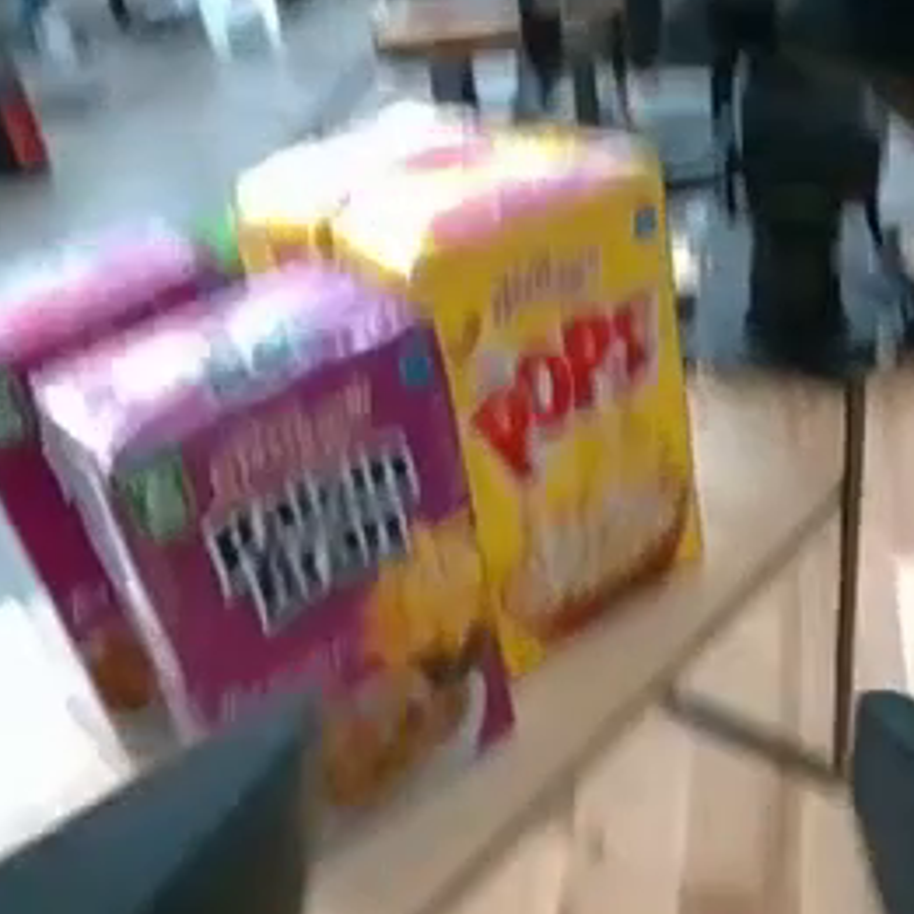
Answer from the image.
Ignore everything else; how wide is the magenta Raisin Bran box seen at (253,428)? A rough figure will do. ~74 mm
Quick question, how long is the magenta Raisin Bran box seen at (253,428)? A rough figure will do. ~122 mm
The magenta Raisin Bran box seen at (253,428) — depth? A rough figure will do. ~213 mm
